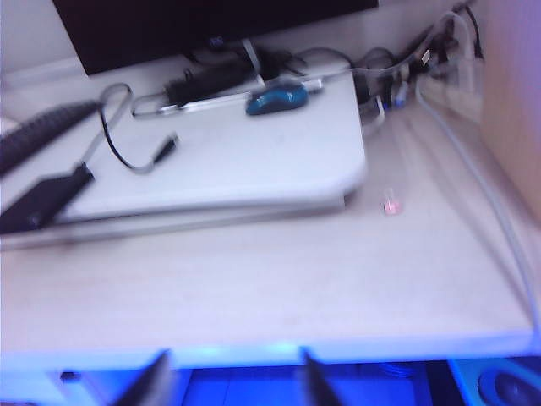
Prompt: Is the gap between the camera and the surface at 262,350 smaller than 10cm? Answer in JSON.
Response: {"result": false}

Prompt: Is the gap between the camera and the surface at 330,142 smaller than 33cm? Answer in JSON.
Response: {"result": false}

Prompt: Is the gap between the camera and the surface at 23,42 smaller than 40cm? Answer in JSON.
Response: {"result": false}

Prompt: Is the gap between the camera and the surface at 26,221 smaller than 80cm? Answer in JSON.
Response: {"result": true}

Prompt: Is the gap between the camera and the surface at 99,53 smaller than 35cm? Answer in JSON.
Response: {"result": false}

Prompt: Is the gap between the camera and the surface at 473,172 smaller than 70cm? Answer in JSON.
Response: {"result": true}

